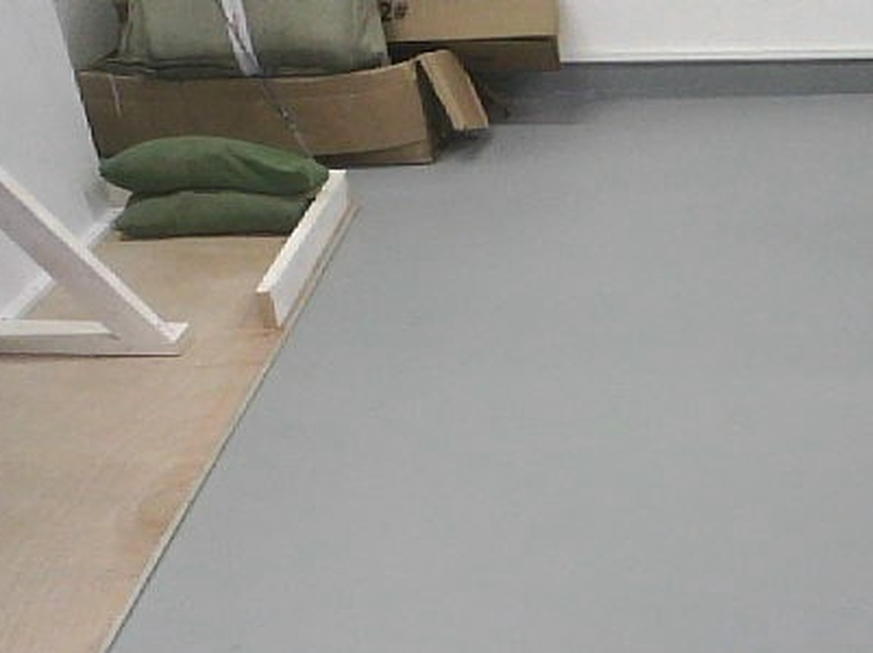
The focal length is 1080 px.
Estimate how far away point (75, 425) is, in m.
1.853
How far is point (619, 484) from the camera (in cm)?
169.4
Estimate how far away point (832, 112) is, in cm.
317.3
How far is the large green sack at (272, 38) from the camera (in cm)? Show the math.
True span ≈ 63.4 cm
Edges: (123, 38), (384, 38)
Span in the image = 384 - 123 = 261 px
Depth = focal length · true span / span in the image = 1080 · 63.4 / 261 = 262.3 cm
